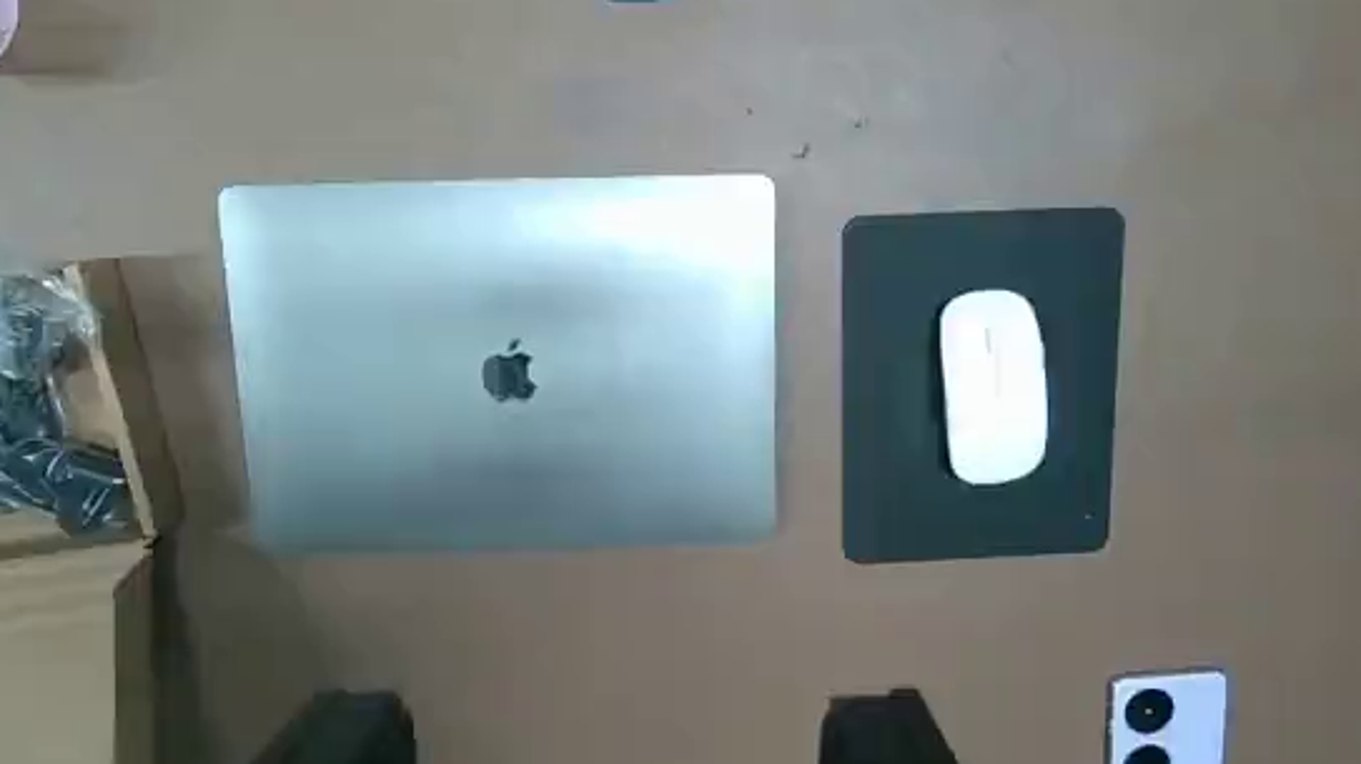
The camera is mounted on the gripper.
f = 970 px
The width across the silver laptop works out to 210 millimetres.
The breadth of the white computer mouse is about 56 millimetres.
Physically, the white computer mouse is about 112 millimetres in length.
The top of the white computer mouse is 25 millimetres above the table.
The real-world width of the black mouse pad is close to 161 millimetres.
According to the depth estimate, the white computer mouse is 541 millimetres from the camera.
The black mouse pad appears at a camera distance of 583 millimetres.
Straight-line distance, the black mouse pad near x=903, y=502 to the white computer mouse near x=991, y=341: 110 millimetres.
